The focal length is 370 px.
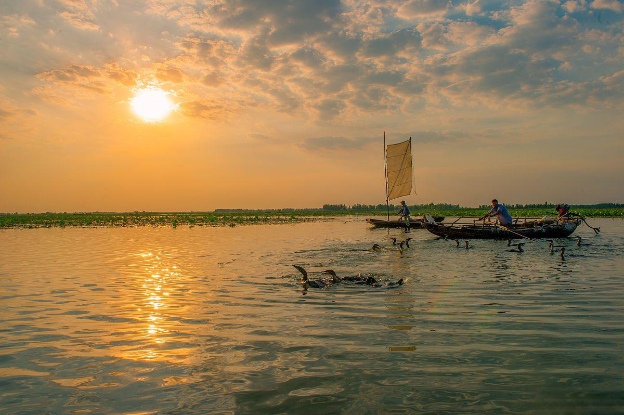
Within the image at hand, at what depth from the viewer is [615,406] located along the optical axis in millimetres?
3250

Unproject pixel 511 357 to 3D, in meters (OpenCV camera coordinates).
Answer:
(2.38, 1.78, 4.45)

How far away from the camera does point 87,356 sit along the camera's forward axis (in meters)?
4.83

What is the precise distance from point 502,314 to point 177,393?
5295 mm

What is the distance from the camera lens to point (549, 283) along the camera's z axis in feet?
30.0

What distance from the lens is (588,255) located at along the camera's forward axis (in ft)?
47.4

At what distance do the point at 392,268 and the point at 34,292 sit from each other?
33.3 feet

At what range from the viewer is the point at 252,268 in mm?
13016

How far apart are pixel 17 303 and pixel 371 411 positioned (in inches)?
326

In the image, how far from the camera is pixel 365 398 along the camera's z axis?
3.55 meters

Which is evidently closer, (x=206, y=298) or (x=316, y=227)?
(x=206, y=298)

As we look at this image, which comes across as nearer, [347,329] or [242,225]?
[347,329]

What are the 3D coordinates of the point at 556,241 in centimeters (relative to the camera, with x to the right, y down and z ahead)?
(1336, 186, 2044)

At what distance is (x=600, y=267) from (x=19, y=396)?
14.0 meters

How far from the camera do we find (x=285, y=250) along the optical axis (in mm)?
18219

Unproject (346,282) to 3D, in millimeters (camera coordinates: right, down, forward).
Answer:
(886, 1942, 9719)

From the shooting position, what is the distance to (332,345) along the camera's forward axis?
5.08 m

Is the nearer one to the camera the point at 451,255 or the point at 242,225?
the point at 451,255

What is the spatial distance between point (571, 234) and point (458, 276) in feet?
58.6

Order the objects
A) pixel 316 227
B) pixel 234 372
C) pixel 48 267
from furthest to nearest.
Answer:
pixel 316 227, pixel 48 267, pixel 234 372

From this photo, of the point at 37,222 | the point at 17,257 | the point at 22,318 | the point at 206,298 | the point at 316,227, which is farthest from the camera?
the point at 37,222

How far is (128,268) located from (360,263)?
8381 mm

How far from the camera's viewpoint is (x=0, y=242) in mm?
23000
